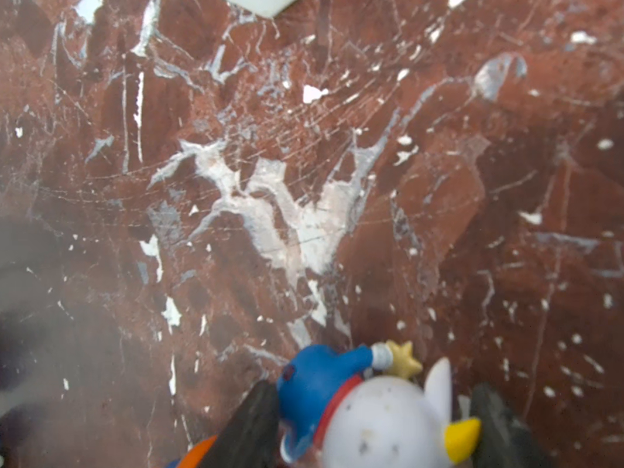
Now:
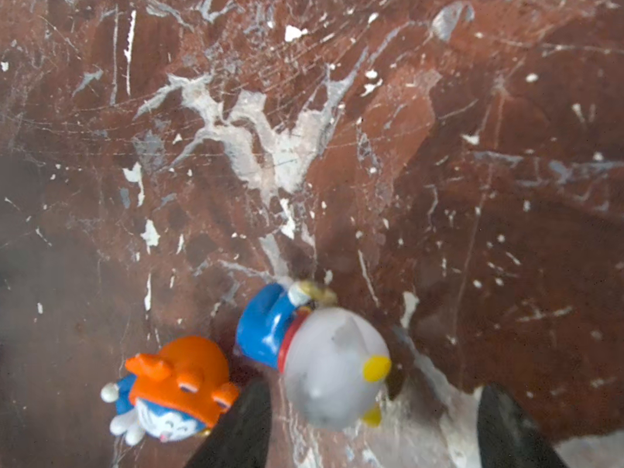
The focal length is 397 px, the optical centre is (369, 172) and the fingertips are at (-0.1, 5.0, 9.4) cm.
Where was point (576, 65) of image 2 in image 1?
out of view
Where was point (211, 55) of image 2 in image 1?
[223, 119]
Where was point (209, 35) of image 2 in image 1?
[221, 97]
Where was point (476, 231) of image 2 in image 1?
[545, 328]
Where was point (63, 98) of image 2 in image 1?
[76, 165]
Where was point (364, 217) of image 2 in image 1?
[406, 305]
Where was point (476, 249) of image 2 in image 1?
[545, 350]
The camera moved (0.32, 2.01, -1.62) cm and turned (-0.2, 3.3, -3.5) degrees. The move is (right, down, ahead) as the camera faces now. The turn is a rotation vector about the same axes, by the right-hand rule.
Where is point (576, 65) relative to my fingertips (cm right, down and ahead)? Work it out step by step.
Same point in image 1: out of view, so can't triangulate
Estimated depth ≈ 9.9 cm
Right of the camera ≈ 5.2 cm
Down from the camera ≈ -2.5 cm
From the fingertips = (right, down, depth) - fingertips = (5.2, -2.5, 9.9) - (-0.1, 5.0, 9.4) = (5.3, -7.5, 0.5) cm
Is that point where the fingertips would close? no
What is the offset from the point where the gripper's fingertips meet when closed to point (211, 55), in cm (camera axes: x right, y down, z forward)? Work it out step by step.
Same point in image 1: (223, 119)
Lens distortion: small, but non-square pixels can throw off triangulation
Estimated depth ≈ 14.6 cm
Right of the camera ≈ -5.8 cm
Down from the camera ≈ -4.0 cm
From the fingertips = (right, down, depth) - fingertips = (-5.8, -4.0, 14.6) - (-0.1, 5.0, 9.4) = (-5.7, -9.0, 5.2) cm
Is that point where the fingertips would close? no
